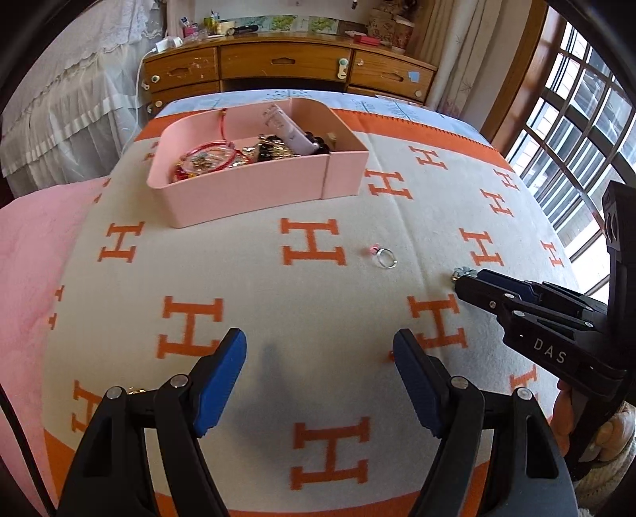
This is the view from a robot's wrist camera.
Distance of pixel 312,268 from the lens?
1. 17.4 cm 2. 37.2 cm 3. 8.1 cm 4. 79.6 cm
1. 17.4 cm
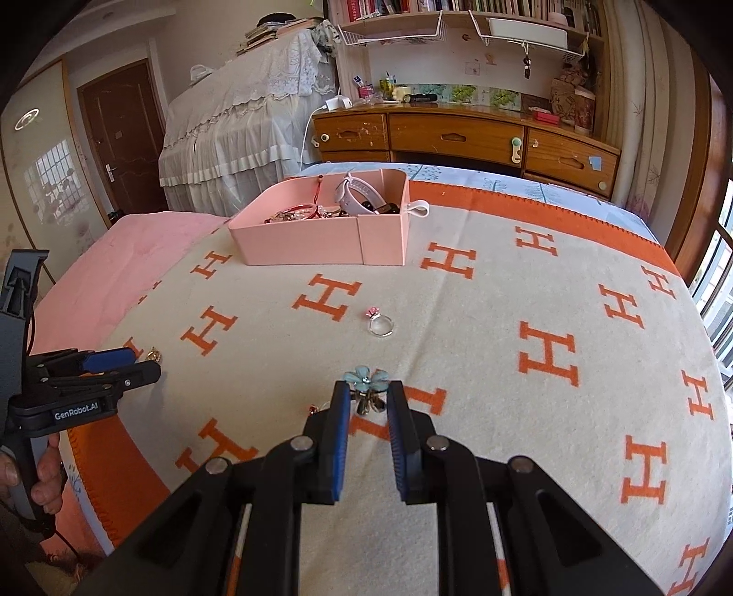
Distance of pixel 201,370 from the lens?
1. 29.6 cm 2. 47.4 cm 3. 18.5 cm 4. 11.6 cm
3. 18.5 cm
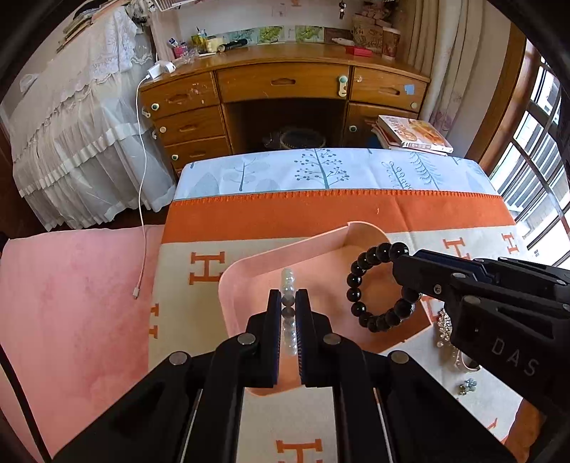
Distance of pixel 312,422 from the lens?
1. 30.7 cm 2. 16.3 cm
2. 16.3 cm
